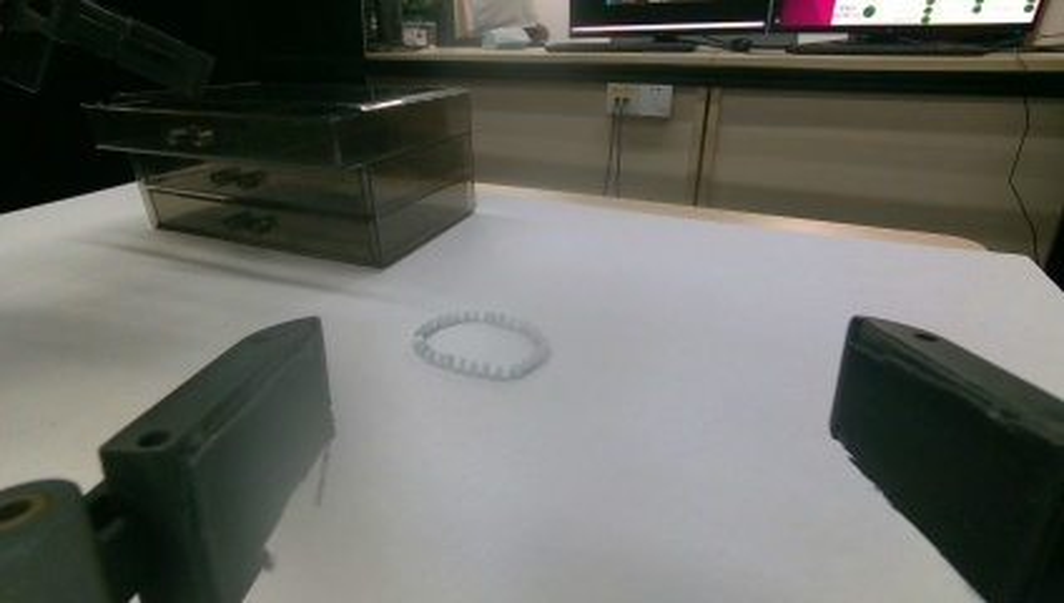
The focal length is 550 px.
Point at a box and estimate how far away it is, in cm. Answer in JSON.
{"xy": [294, 172], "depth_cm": 36.0}
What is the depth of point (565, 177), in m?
1.60
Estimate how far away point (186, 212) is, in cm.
42.2
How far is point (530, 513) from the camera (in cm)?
18.3
